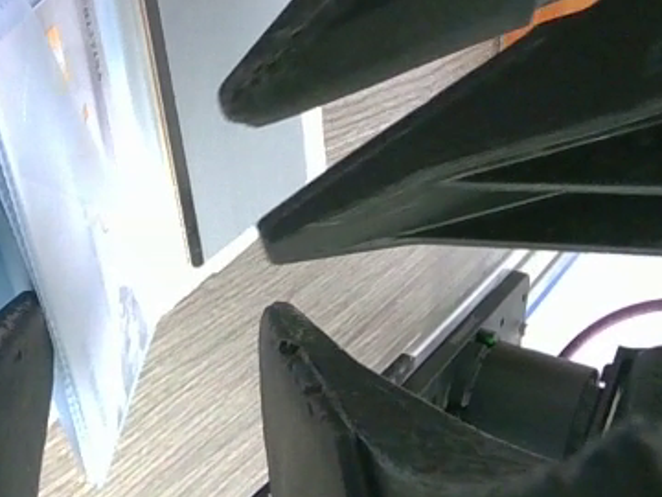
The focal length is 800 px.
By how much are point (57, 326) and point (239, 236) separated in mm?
97

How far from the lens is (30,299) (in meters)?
0.130

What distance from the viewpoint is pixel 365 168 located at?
13.1 centimetres

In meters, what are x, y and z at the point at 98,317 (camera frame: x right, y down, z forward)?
(-0.045, 0.014, 0.150)

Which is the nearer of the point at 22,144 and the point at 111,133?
the point at 22,144

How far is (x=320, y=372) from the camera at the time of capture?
0.340 feet

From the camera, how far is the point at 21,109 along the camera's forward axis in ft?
0.400

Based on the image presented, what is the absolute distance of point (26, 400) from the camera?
0.374ft

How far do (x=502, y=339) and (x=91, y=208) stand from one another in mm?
384

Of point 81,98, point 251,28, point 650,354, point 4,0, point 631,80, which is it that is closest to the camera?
point 631,80

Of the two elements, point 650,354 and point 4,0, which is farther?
point 650,354

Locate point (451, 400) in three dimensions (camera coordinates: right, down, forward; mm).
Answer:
(58, 77, 427)

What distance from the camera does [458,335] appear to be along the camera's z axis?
435 millimetres

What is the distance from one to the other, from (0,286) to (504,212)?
96 mm

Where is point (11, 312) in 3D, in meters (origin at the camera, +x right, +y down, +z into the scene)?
(-0.052, 0.011, 0.123)

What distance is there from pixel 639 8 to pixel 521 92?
0.058 feet

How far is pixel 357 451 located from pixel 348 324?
244mm

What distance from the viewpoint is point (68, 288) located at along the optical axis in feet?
0.448

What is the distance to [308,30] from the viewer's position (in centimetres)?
14.1

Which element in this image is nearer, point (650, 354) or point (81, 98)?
point (81, 98)

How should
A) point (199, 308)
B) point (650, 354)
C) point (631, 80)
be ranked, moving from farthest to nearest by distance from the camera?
point (650, 354), point (199, 308), point (631, 80)

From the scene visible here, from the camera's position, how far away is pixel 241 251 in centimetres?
23.8

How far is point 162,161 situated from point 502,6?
0.080 meters
